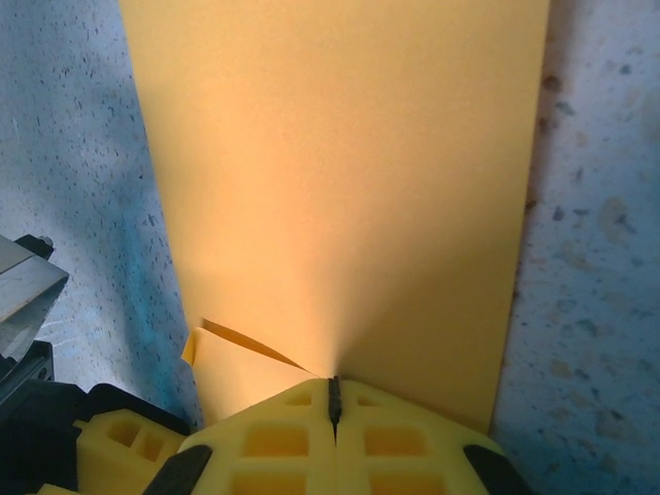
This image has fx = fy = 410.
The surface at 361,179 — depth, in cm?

7.9

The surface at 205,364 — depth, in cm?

13.9

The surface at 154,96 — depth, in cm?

12.9

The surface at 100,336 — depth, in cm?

22.2

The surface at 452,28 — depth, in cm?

6.1

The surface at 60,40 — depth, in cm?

17.5

